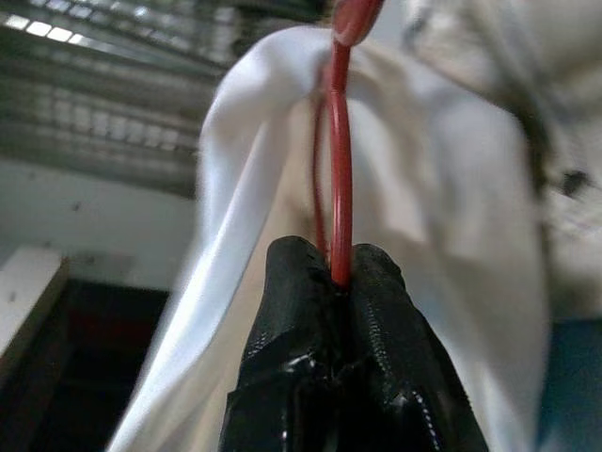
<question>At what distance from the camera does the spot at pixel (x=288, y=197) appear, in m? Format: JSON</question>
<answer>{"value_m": 0.125}</answer>
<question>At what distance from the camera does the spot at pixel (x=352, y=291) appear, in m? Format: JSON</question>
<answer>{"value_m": 0.076}</answer>
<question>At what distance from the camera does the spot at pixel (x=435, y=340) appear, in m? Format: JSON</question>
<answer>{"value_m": 0.064}</answer>
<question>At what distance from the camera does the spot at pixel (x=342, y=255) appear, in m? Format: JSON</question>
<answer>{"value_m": 0.078}</answer>
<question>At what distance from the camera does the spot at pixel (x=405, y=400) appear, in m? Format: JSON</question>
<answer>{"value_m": 0.053}</answer>
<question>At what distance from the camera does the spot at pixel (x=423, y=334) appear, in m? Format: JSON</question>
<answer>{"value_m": 0.063}</answer>
